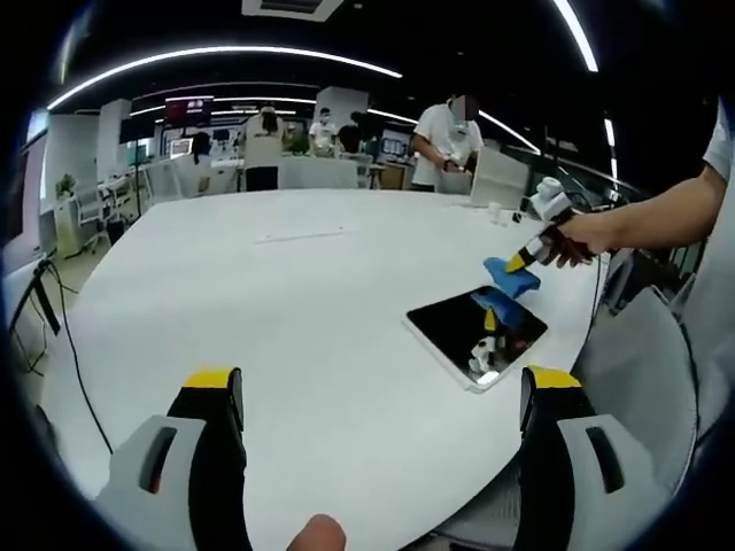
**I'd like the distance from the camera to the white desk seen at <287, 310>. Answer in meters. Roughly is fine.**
0.34

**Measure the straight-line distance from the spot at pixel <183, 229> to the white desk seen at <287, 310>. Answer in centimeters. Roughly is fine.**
55

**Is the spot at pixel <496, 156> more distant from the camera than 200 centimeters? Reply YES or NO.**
NO

